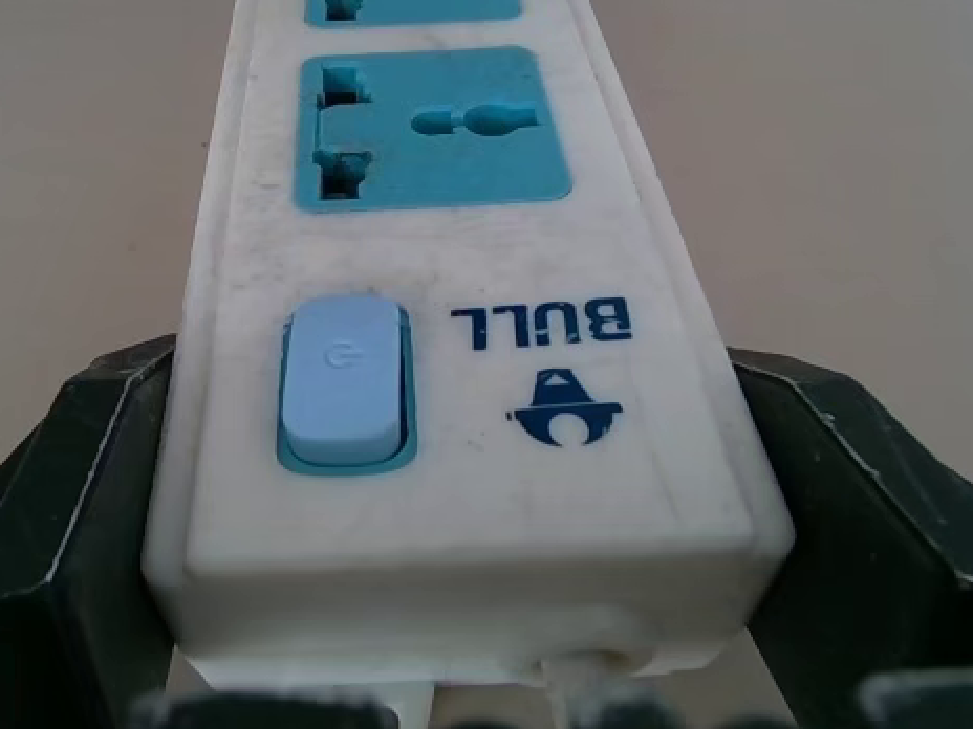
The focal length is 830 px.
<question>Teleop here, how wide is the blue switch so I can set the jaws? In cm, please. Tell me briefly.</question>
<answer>It's about 1.2 centimetres across.</answer>
